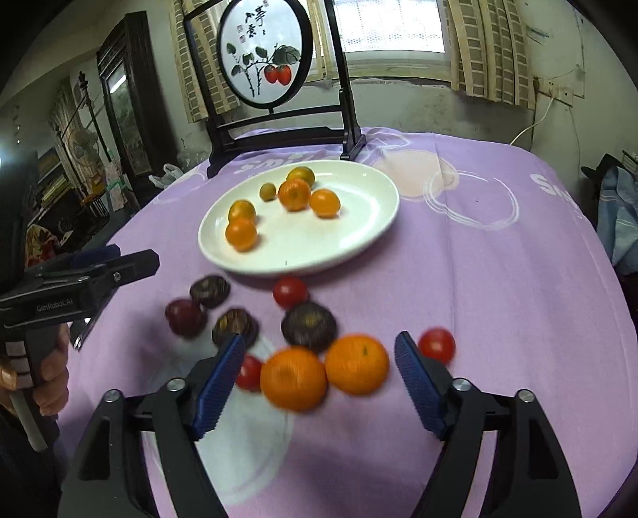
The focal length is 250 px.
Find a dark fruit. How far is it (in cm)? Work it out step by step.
Location: (309, 324)
Opposite edges: (284, 317), (336, 334)
Apparent size = √((336 - 284)² + (334 - 317)²) = 55 px
Physical size ≈ 4.4 cm
Depth = focal length · physical size / apparent size = 250 · 4.4 / 55 = 20.0 cm
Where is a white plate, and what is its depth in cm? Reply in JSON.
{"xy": [295, 242], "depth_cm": 28.1}
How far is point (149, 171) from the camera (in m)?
1.27
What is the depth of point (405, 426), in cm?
13.7
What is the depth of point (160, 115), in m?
1.08
